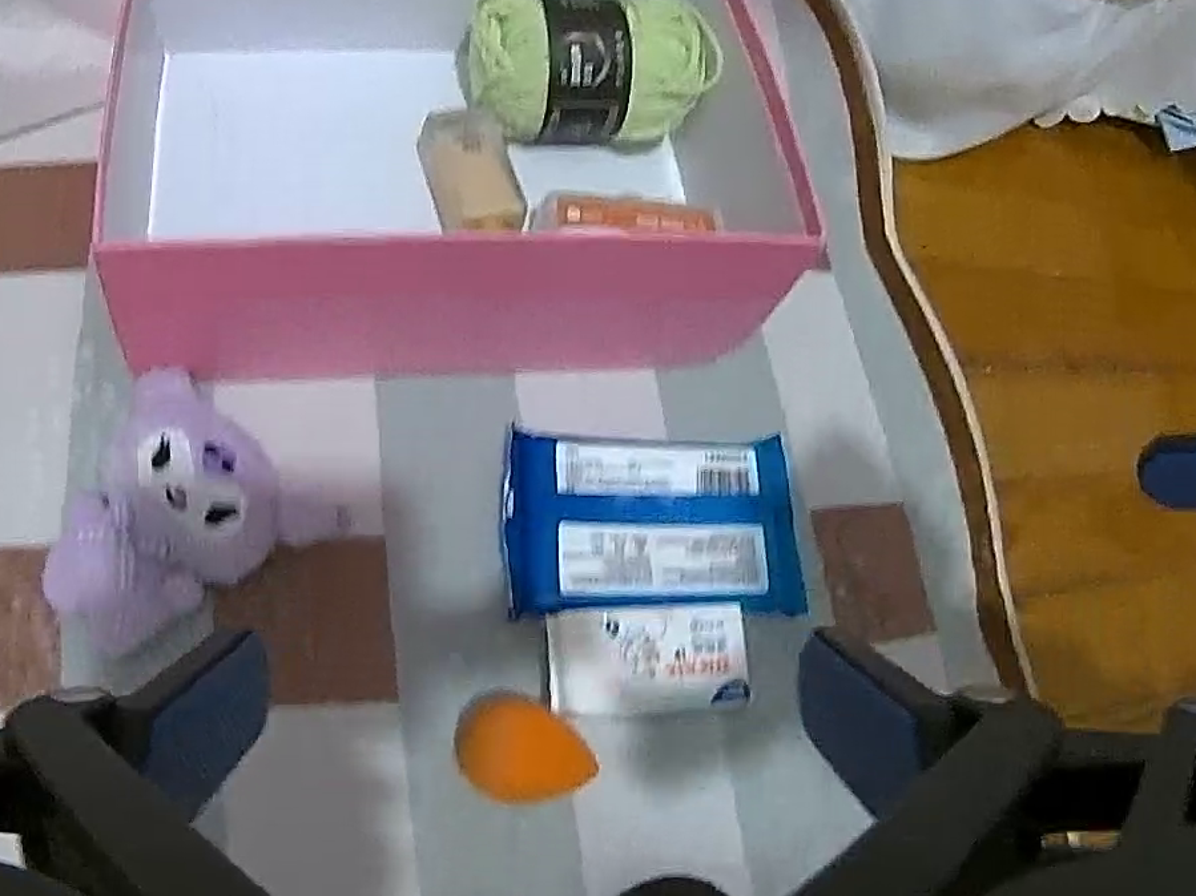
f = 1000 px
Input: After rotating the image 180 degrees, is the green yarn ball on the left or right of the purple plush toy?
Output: left
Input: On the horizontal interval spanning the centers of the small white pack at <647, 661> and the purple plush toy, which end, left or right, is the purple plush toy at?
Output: left
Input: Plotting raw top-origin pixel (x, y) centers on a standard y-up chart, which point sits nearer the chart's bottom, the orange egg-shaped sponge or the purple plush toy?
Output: the purple plush toy
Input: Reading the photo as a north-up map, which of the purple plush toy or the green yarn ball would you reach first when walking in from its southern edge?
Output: the purple plush toy
